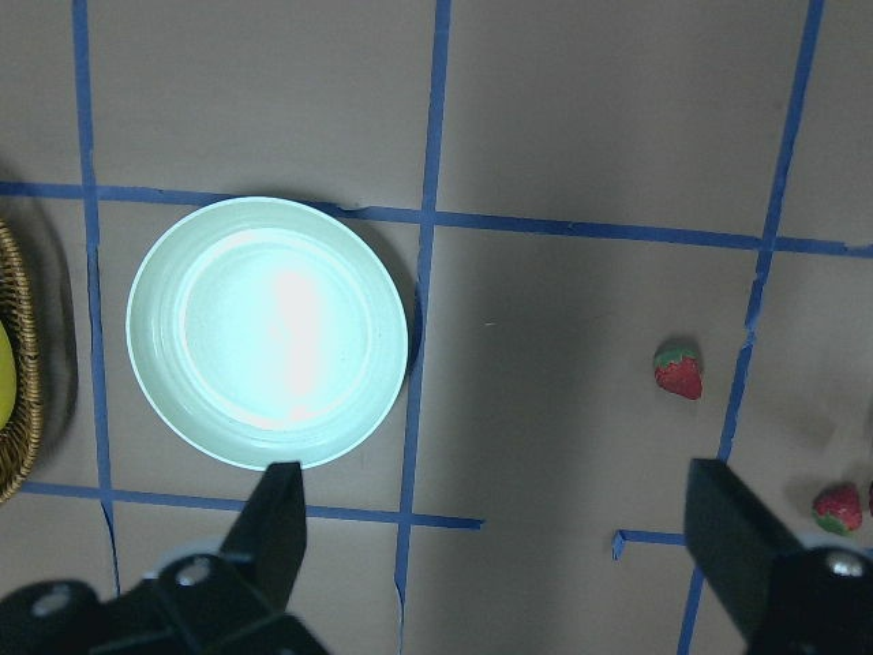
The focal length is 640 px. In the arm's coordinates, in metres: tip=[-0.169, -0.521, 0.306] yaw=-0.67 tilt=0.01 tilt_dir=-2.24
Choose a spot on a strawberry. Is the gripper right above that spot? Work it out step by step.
Strawberry: pixel (838, 504)
Where the gripper would land: (473, 288)
Gap right in the picture ~ 0.273 m
Gap up in the picture ~ -0.166 m
Picture right, in the arm's axes = (cos(yaw), sin(yaw)) = (cos(-0.67), sin(-0.67)) = (0.784, -0.621)
Picture up, in the arm's axes = (-sin(yaw), cos(yaw)) = (0.621, 0.784)
Move = gap right * picture right + gap up * picture up = 0.273 * (0.784, -0.621) + (-0.166) * (0.621, 0.784) = (0.111, -0.300) m
Goal = tip + move = (-0.169, -0.521) + (0.111, -0.300) = (-0.058, -0.821) m
Length of the move = sqrt(0.111**2 + (-0.300)**2) = 0.320 m
Lined up (within 0.02 m)? 0.320 >= 0.02, so no
